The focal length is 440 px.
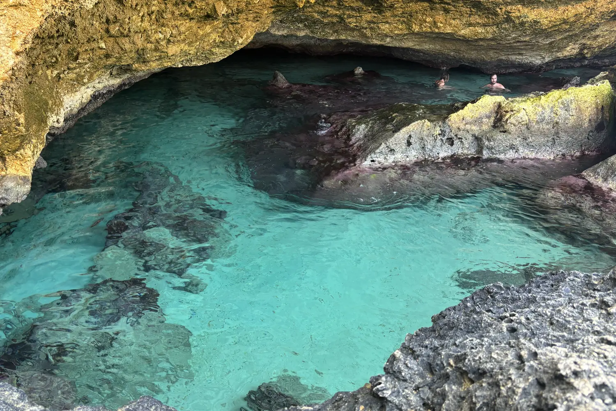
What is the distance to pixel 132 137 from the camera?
23.6 feet

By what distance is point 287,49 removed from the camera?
12062 millimetres

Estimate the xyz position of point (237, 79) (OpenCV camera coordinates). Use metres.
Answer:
(-1.65, -2.95, 10.19)

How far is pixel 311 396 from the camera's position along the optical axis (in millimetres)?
3285

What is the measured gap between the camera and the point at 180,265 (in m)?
4.54

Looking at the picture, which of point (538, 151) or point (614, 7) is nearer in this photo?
point (538, 151)

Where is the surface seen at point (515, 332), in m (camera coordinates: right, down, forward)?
(0.87, 0.53, 1.84)

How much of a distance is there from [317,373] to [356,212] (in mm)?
2380

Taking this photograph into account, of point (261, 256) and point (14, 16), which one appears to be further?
point (261, 256)

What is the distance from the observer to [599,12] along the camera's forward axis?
327 inches

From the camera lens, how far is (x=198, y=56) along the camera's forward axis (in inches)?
264

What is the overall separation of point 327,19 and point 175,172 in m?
4.01

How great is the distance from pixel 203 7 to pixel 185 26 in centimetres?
39

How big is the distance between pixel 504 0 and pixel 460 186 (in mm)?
3620

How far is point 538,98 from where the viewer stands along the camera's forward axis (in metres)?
6.73

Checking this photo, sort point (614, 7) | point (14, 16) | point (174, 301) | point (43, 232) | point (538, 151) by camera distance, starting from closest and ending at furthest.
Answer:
point (14, 16)
point (174, 301)
point (43, 232)
point (538, 151)
point (614, 7)

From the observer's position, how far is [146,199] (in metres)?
5.55

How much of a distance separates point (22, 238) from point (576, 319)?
5150 mm

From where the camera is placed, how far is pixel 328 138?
281 inches

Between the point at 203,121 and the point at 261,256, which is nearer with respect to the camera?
the point at 261,256

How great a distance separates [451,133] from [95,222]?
16.5ft

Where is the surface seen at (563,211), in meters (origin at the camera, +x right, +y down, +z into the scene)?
(3.24, 0.08, 5.53)

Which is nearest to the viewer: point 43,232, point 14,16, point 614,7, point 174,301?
point 14,16
